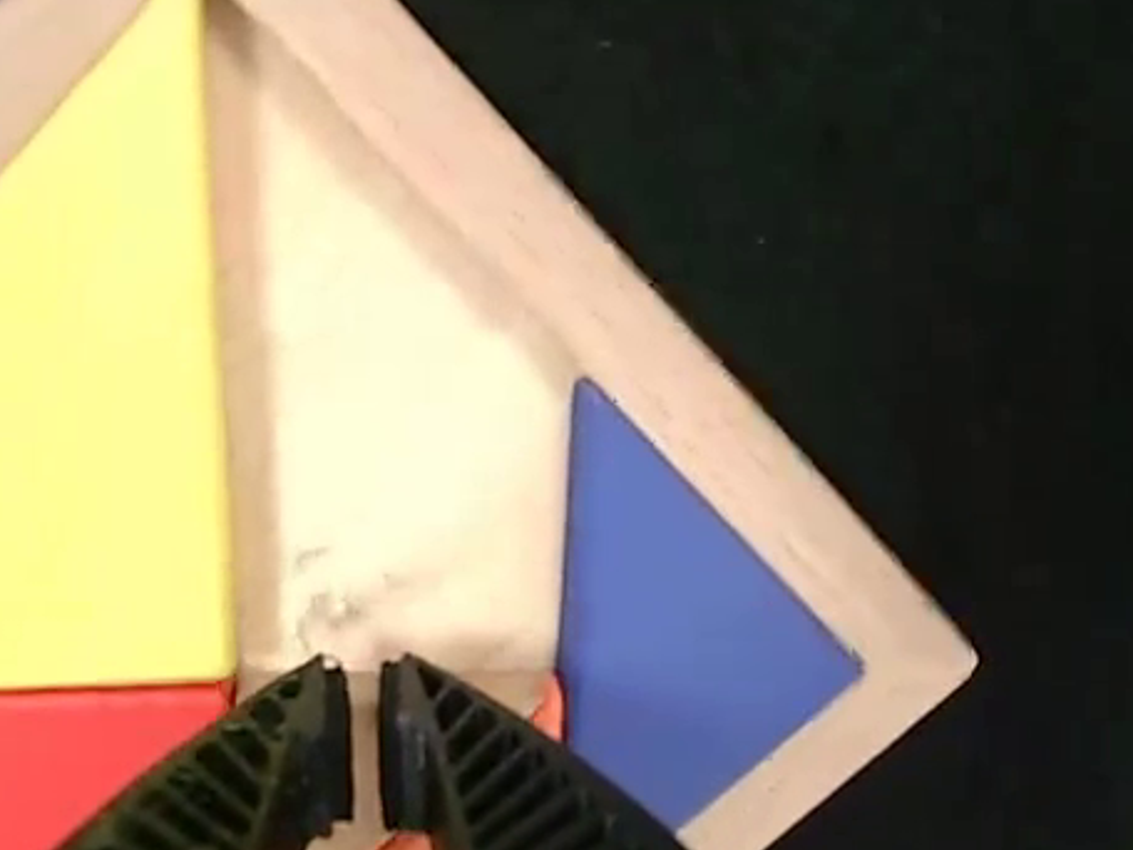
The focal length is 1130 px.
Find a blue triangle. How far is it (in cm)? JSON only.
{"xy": [694, 662], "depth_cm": 13.8}
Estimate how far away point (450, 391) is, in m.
0.126
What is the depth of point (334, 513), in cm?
13.0
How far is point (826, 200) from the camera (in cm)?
12.1
